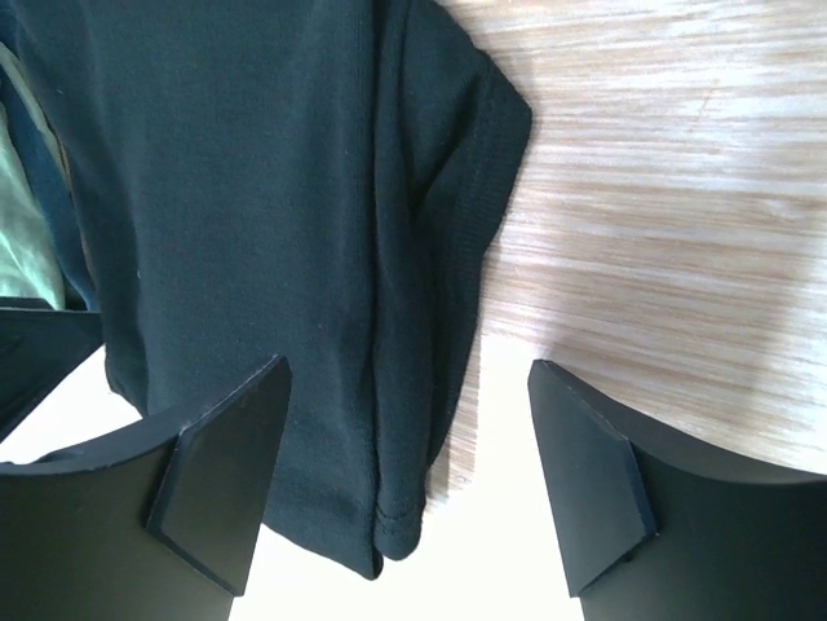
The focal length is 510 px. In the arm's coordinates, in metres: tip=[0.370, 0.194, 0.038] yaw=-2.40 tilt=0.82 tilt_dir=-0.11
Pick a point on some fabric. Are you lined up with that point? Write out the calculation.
Fabric: at (32, 136)
Spot straight below the gripper: (425, 360)
Offset right in the image ~ -0.258 m
Offset up in the image ~ 0.071 m
Image right, in the arm's axes = (cos(yaw), sin(yaw)) = (cos(-2.40), sin(-2.40)) = (-0.737, -0.675)
Image up, in the arm's axes = (-sin(yaw), cos(yaw)) = (0.675, -0.737)
Move = offset right * image right + offset up * image up = -0.258 * (-0.737, -0.675) + 0.071 * (0.675, -0.737) = (0.238, 0.122) m
Target = tip + move = (0.370, 0.194) + (0.238, 0.122) = (0.608, 0.316) m
Length of the move = sqrt(0.238**2 + 0.122**2) = 0.267 m
Lined up (within 0.02 m)? 0.267 >= 0.02, so no
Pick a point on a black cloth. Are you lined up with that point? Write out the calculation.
Black cloth: at (293, 167)
Spot straight below the gripper: (425, 360)
Offset right in the image ~ -0.042 m
Offset up in the image ~ 0.058 m
Image right, in the arm's axes = (cos(yaw), sin(yaw)) = (cos(-2.40), sin(-2.40)) = (-0.737, -0.675)
Image up, in the arm's axes = (-sin(yaw), cos(yaw)) = (0.675, -0.737)
Move = offset right * image right + offset up * image up = -0.042 * (-0.737, -0.675) + 0.058 * (0.675, -0.737) = (0.070, -0.014) m
Target = tip + move = (0.370, 0.194) + (0.070, -0.014) = (0.440, 0.180) m
Length of the move = sqrt(0.070**2 + (-0.014)**2) = 0.071 m
Lined up (within 0.02 m)? 0.071 >= 0.02, so no
